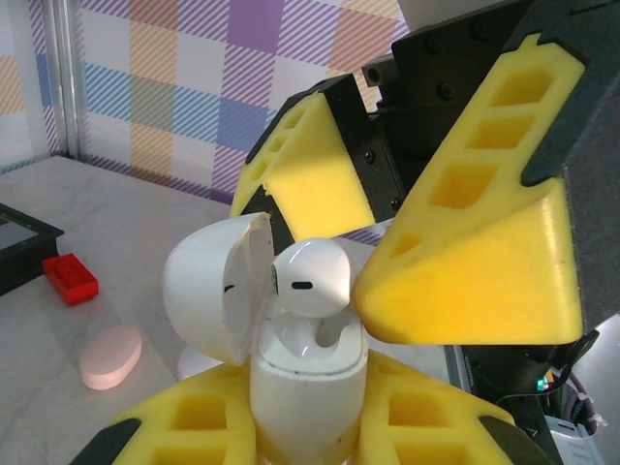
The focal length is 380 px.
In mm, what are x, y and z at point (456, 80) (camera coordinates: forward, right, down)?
(120, 49, -49)

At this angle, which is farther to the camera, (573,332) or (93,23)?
(93,23)

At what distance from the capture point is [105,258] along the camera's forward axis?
1.572 feet

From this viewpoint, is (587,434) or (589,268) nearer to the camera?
(589,268)

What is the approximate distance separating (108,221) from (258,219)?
54.2 centimetres

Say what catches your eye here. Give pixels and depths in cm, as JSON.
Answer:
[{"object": "small red block", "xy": [70, 276], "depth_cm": 40.6}, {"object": "white earbud", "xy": [310, 276], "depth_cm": 6.8}, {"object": "pink oval case", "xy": [109, 356], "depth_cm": 32.9}, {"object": "white charging case", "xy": [308, 387], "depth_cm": 5.6}]

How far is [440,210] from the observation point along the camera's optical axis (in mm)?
67

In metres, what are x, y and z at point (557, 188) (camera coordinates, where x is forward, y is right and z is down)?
(0.054, 0.036, -0.006)

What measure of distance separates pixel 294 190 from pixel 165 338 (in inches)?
12.45

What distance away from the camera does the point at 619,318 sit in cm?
61.6

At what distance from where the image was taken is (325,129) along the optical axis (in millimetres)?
138

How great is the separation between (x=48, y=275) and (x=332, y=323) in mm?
443

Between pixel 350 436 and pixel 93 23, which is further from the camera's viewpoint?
pixel 93 23

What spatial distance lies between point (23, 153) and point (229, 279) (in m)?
0.789

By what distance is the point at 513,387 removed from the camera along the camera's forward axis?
0.391 m

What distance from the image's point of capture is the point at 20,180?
60.0 cm

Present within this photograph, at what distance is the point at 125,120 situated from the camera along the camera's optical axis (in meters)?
0.729

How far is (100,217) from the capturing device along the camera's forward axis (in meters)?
0.556
